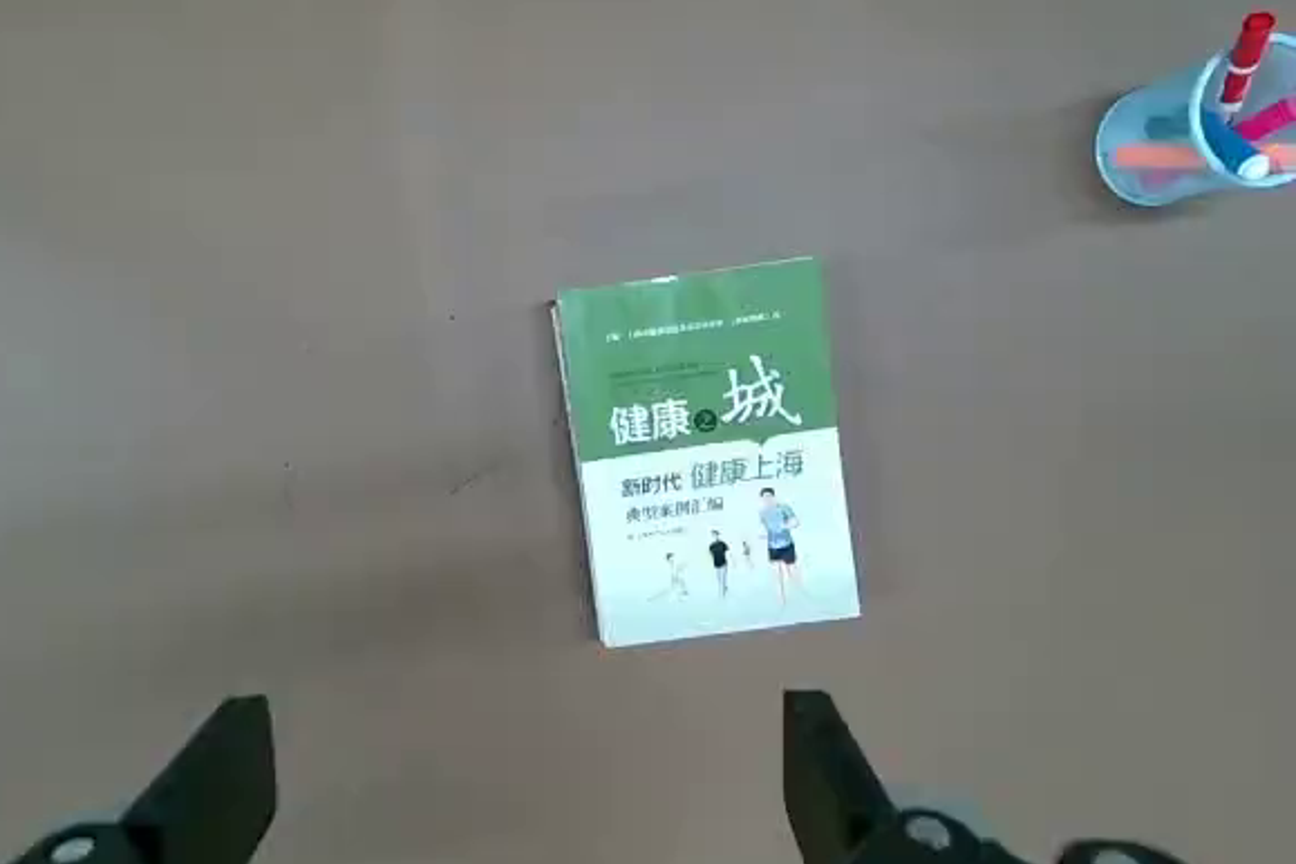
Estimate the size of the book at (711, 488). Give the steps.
Actual size: about 24.0 cm
Edge pixels: (685, 275), (729, 633)
Size in the image = sqrt((729 - 685)^2 + (633 - 275)^2) = 361 px
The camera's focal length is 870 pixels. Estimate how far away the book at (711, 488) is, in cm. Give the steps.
Depth = focal length * actual size / size in the image = 870 * 24.0 / 361 = 57.8 cm
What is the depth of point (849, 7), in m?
0.604
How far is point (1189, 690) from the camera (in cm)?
63.0
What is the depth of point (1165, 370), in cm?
62.0
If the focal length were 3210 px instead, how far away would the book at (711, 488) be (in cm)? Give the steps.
Depth = focal length * actual size / size in the image = 3210 * 24.0 / 361 = 213.4 cm
